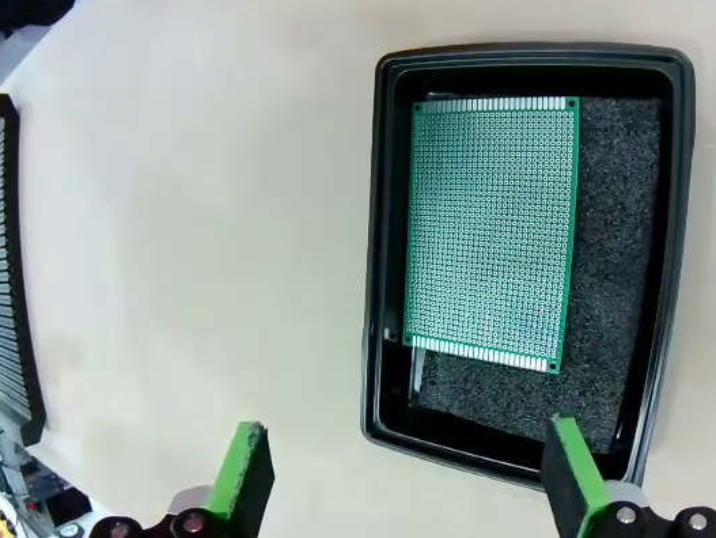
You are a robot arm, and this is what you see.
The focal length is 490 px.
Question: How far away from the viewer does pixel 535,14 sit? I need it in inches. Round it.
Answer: 8 inches.

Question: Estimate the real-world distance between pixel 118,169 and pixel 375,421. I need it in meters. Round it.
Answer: 0.31 meters.

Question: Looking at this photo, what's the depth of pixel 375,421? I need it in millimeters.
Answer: 238 millimeters.

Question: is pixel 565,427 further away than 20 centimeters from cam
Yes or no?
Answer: No.

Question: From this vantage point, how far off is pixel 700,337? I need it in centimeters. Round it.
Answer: 17 centimeters.

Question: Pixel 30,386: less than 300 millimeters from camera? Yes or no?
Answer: No.

